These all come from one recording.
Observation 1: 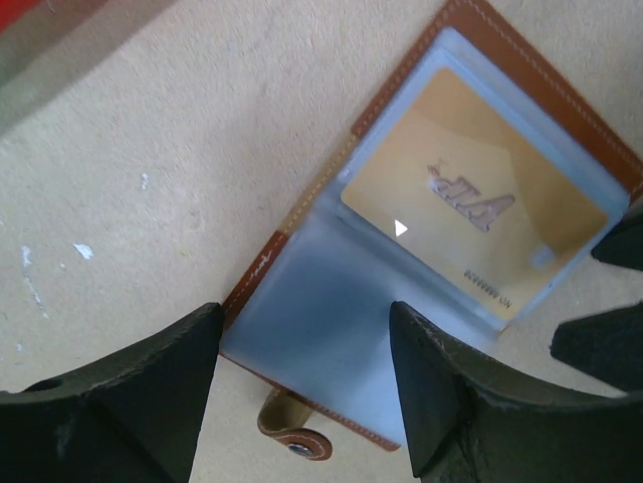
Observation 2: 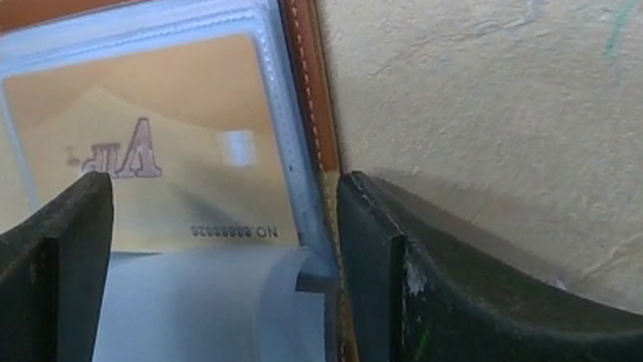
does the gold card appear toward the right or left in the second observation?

left

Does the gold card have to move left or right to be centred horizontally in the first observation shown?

left

